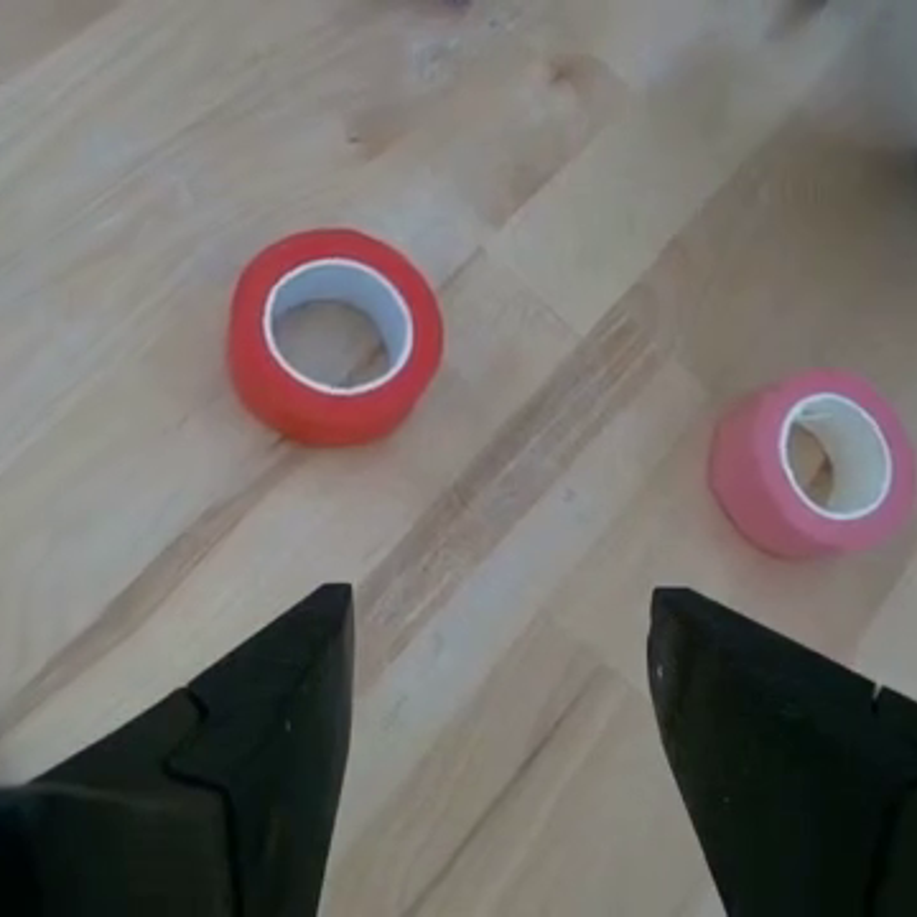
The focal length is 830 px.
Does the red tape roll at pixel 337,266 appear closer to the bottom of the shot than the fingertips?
No.
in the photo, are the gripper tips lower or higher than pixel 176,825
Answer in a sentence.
The gripper tips are higher in the photo.
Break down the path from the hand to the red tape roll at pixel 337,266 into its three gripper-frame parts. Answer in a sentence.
The end effector reaches the red tape roll at pixel 337,266 with its fingertips after moving 3.5 cm left, 2.8 cm up and 15.0 cm forward.
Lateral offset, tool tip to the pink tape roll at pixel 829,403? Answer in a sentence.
The horizontal offset in the image from the tool tip to the pink tape roll at pixel 829,403 is 12.6 cm right.
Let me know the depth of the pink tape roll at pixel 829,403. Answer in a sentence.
The depth of the pink tape roll at pixel 829,403 is 27.4 cm.
